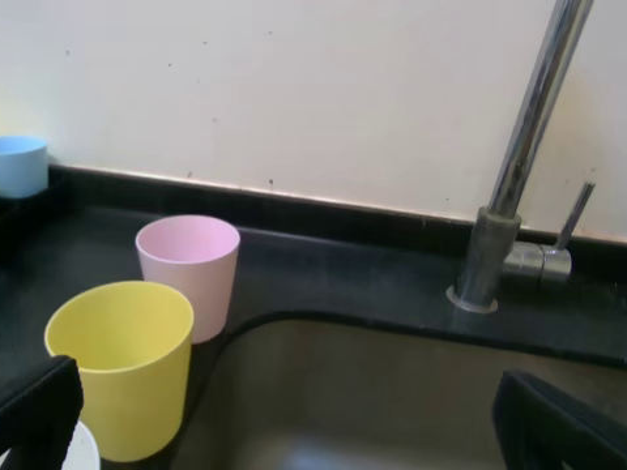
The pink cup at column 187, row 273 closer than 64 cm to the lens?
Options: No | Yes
Yes
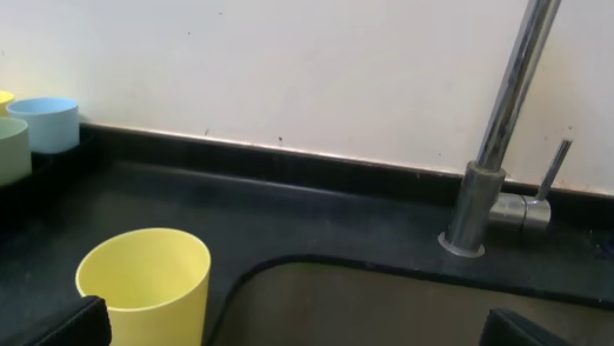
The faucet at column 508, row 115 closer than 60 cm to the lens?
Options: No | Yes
Yes
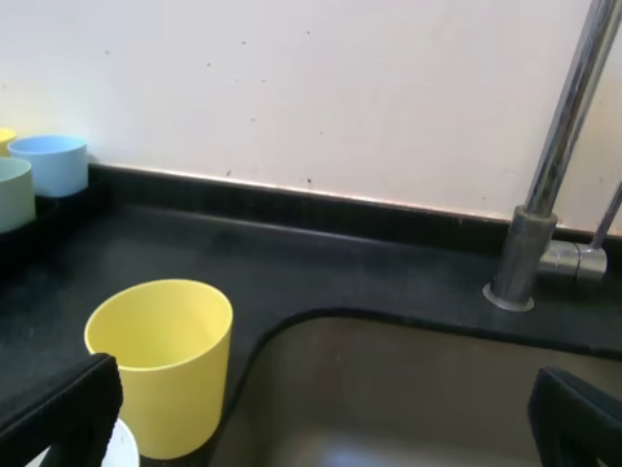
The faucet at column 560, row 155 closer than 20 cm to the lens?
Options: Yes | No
No
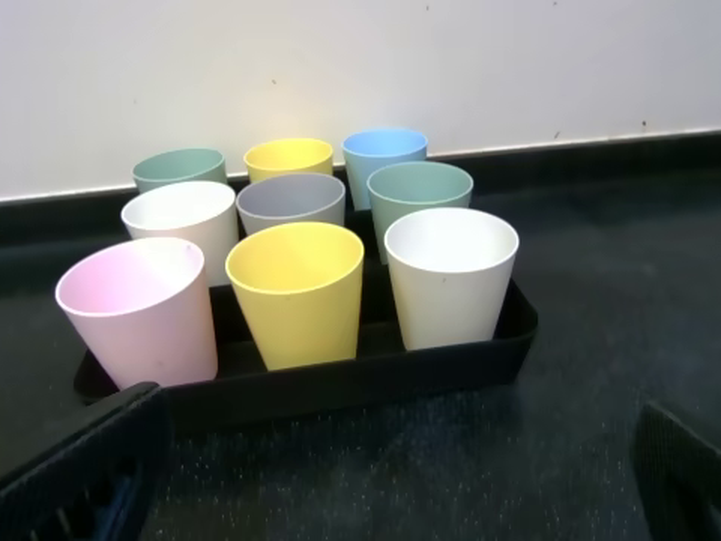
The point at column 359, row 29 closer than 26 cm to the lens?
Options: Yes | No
No
